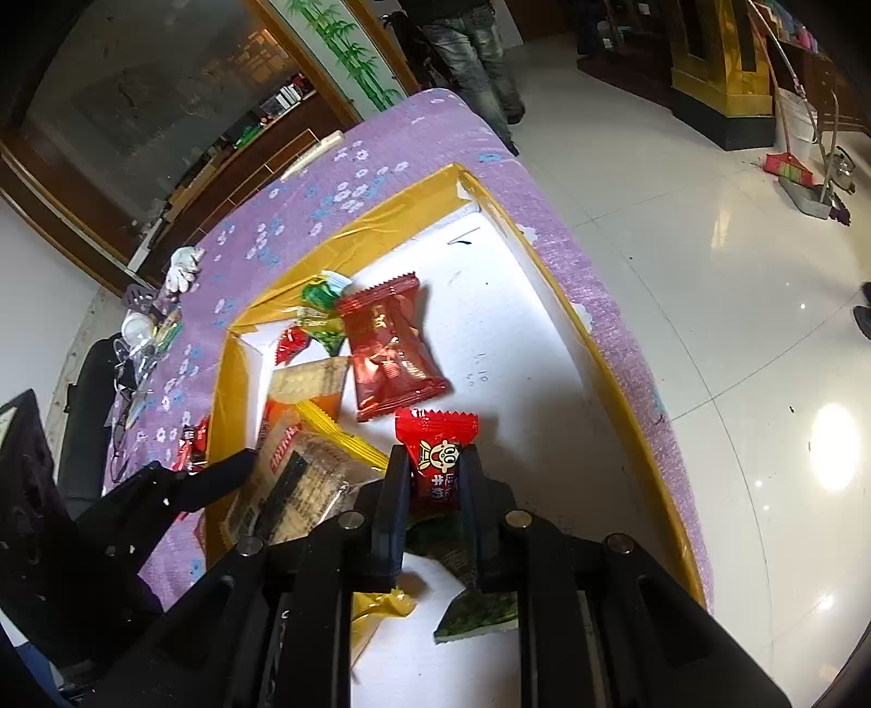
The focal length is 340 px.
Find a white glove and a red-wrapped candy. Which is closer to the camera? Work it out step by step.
White glove: pixel (183, 271), depth ≈ 52.3 cm
Red-wrapped candy: pixel (434, 436), depth ≈ 12.1 cm
Depths: 12.1 < 52.3
Answer: red-wrapped candy
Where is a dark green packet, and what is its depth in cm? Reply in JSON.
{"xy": [434, 542], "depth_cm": 11.5}
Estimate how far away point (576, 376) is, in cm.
13.8
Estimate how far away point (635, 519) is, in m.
0.100
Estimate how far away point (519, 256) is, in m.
0.165
